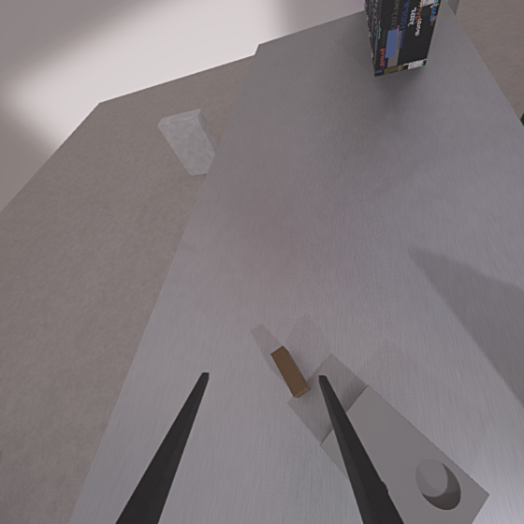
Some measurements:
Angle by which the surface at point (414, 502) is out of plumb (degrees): 90°
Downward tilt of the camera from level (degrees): 55°
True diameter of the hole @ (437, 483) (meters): 0.04 m
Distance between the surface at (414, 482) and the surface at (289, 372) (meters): 0.16 m
